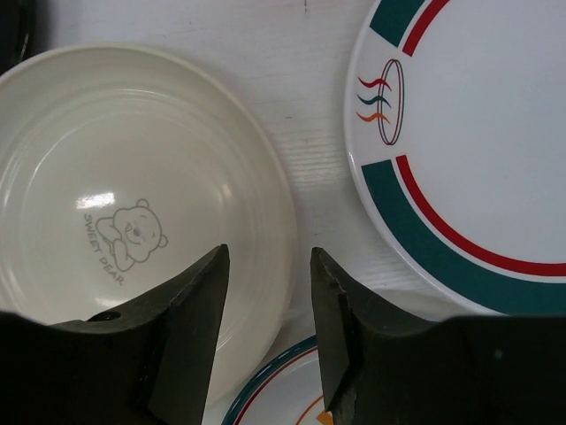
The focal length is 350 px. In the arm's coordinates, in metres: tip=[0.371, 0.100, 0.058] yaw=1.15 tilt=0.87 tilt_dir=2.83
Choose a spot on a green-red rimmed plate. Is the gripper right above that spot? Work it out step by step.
Green-red rimmed plate: pixel (478, 133)
Where the gripper would land: (278, 248)
Offset right in the image: about 0.099 m
Offset up in the image: about 0.060 m
Image right, in the arm's axes = (cos(yaw), sin(yaw)) = (cos(1.15), sin(1.15)) = (0.408, 0.913)
Image up, in the arm's axes = (-sin(yaw), cos(yaw)) = (-0.913, 0.408)
Move = offset right * image right + offset up * image up = 0.099 * (0.408, 0.913) + 0.060 * (-0.913, 0.408) = (-0.014, 0.115) m
Target = tip + move = (0.371, 0.100) + (-0.014, 0.115) = (0.357, 0.215) m
Length of the move = sqrt((-0.014)^2 + 0.115^2) = 0.116 m
Lined up (within 0.02 m)? 0.116 >= 0.02, so no
